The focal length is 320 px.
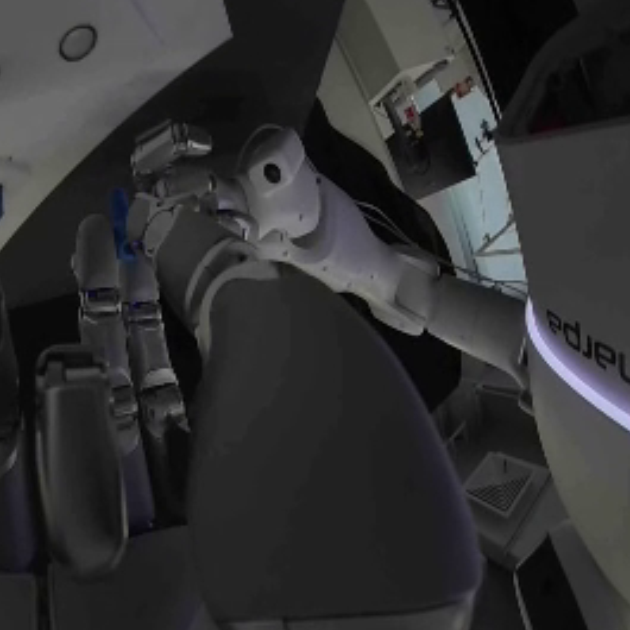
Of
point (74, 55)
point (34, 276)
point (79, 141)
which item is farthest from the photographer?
point (34, 276)

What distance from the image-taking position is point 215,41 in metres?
0.214

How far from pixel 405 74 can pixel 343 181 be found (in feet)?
1.781

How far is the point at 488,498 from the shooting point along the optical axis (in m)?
2.311

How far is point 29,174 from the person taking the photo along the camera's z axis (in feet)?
0.574

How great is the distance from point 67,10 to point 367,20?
5.298 ft

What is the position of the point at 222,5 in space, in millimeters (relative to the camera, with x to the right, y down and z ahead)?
(-51, -177, 182)

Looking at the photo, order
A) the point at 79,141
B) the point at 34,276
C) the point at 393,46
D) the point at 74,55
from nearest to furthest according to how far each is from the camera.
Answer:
1. the point at 74,55
2. the point at 79,141
3. the point at 34,276
4. the point at 393,46

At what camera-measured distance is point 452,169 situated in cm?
154.9

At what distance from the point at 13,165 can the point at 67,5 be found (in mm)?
120

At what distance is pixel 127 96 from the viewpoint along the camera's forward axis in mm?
195

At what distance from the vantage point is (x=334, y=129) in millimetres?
1406

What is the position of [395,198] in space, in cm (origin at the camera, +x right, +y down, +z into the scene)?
(39.8, -43.5, 151.5)

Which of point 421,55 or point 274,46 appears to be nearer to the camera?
point 274,46

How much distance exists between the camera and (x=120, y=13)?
126mm

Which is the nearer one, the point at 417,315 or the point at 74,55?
the point at 74,55

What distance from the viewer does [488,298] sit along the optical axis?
0.462 metres

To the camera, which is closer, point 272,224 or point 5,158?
point 5,158

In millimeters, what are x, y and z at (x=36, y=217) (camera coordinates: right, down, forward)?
(-275, -88, 235)

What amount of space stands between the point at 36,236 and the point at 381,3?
1655 millimetres

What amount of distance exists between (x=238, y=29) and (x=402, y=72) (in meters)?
1.413

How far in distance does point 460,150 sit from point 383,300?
1328mm

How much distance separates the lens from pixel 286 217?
309 millimetres
